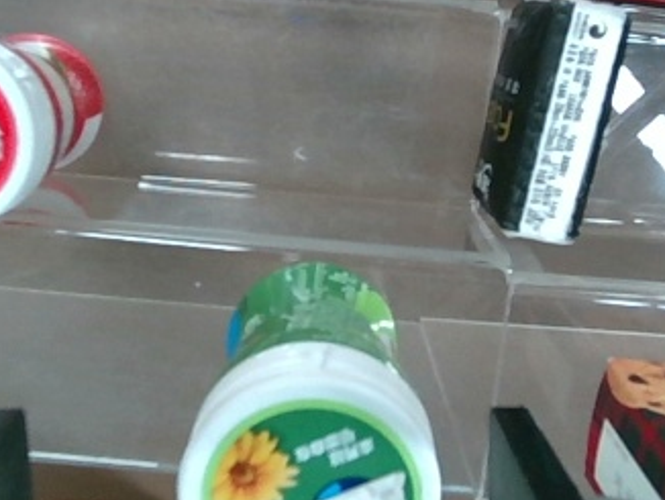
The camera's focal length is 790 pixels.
Query: Can you see the gum? (Y/N)
Result: Y
